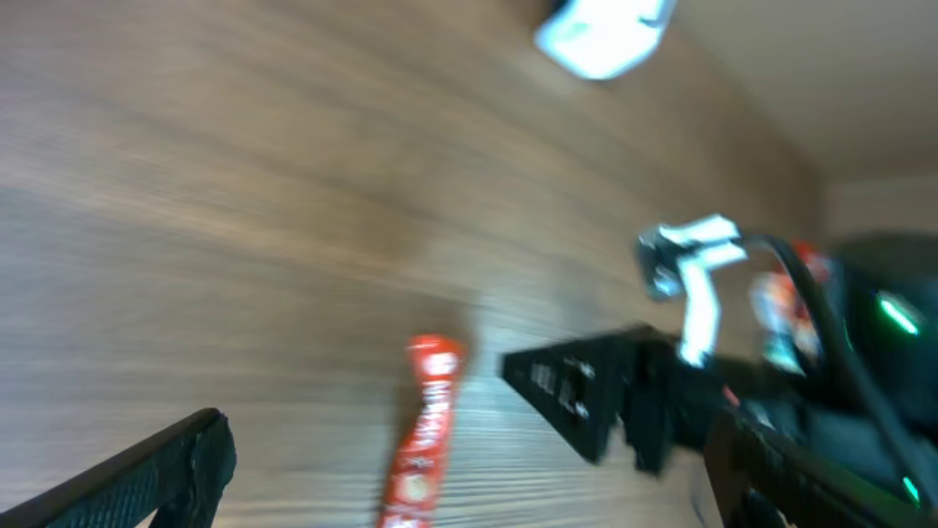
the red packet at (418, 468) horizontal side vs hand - left
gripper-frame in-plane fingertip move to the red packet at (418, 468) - 3.4 centimetres left and 19.0 centimetres down
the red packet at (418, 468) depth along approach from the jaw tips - 15.5 centimetres
